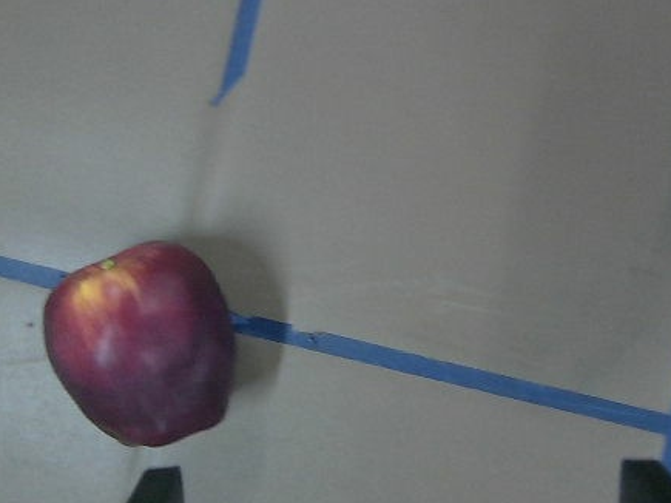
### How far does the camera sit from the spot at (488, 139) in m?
0.336 m

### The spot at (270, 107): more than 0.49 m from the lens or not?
nope

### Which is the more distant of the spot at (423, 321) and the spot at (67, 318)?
the spot at (423, 321)

